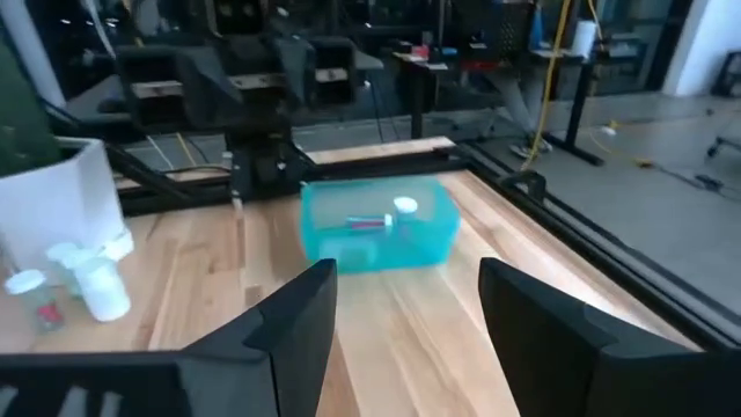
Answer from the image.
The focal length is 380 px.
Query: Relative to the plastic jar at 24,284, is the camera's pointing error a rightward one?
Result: yes
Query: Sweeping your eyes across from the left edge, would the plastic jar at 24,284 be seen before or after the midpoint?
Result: before
